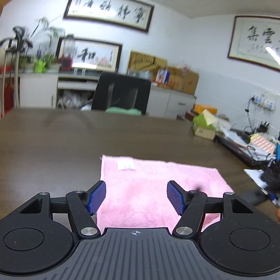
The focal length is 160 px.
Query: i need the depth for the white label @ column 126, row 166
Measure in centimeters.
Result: 34.7
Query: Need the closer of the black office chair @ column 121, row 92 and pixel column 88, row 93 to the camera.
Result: black office chair @ column 121, row 92
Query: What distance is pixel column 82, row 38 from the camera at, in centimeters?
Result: 165.5
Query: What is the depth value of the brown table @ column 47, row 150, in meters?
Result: 0.330
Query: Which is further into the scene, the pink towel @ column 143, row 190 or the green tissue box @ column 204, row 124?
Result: green tissue box
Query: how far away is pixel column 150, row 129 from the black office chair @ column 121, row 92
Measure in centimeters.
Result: 73.8
